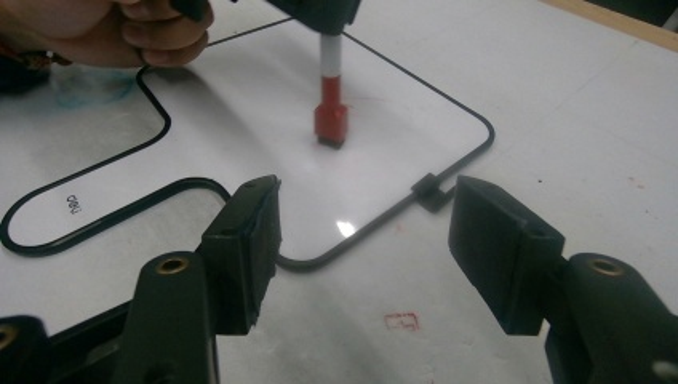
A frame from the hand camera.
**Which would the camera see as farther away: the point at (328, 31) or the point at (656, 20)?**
the point at (656, 20)

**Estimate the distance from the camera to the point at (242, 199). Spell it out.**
eighty-six millimetres

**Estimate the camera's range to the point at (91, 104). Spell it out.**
two hundred twenty-five millimetres

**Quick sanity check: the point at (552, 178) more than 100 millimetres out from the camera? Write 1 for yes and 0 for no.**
1

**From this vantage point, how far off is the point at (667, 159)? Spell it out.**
two hundred twelve millimetres

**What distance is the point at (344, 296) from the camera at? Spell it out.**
one hundred fifty millimetres

